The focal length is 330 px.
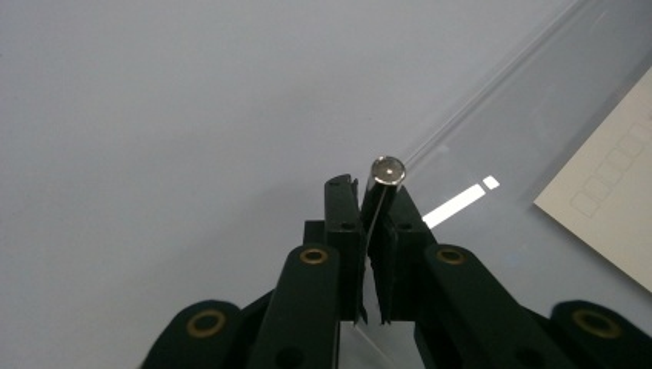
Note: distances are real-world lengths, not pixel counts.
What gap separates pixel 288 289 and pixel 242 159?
0.09m

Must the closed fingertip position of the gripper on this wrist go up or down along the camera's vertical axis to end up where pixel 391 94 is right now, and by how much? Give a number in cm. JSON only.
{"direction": "up", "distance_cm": 5.2}

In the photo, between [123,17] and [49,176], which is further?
[123,17]

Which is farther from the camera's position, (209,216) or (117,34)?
(117,34)

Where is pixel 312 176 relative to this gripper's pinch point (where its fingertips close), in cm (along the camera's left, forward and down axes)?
(1.5, 2.9, -1.1)

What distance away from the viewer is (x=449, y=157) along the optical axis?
148mm

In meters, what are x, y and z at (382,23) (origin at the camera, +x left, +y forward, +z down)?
(-0.032, 0.193, -0.093)

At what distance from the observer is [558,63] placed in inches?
7.03

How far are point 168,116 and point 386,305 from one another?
13.3 cm

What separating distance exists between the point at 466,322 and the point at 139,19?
225 mm

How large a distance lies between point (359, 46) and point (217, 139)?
9.2 cm

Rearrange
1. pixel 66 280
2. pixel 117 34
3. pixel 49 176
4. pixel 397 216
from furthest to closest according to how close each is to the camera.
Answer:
pixel 117 34, pixel 49 176, pixel 66 280, pixel 397 216

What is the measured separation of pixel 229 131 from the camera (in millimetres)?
153

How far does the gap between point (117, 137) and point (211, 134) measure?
0.04 metres

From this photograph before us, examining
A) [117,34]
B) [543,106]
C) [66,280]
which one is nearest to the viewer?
[66,280]

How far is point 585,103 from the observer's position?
0.17m

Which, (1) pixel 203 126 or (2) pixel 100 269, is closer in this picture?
(2) pixel 100 269

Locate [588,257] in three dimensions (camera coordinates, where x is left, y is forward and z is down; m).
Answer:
(-0.100, 0.127, 0.028)

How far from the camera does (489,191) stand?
14.0 cm

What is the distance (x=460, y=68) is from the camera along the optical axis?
175 millimetres

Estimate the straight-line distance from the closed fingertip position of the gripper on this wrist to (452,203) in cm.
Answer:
4.8

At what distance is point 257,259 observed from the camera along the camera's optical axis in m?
0.12

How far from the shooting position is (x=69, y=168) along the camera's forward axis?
144mm

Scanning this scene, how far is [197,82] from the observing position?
0.17 metres

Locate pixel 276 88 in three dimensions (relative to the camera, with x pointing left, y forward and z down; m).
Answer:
(0.025, 0.167, -0.048)

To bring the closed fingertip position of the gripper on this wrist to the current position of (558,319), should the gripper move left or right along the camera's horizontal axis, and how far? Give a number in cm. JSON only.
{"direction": "right", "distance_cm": 3.1}

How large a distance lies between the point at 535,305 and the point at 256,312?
10.4 cm
